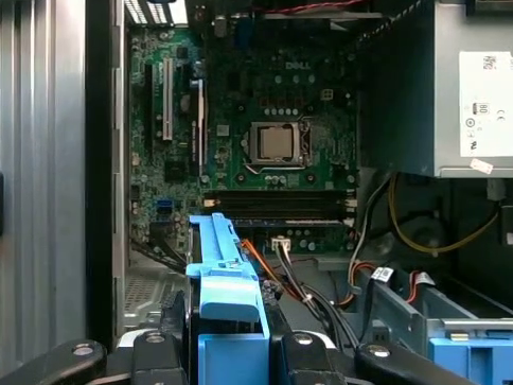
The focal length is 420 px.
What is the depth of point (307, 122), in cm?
44.9
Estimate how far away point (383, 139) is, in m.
0.404
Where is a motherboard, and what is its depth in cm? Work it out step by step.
Position in the image: (245, 126)
Opposite edges: (242, 43), (244, 230)
Size in pixels = √((244 − 242)² + (230 − 43)²) = 187 px
Actual size ≈ 19.8 cm
Distance from the camera = focal length × actual size ÷ size in pixels = 420 × 19.8 ÷ 187 = 44.5 cm
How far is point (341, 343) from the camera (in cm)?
36.8
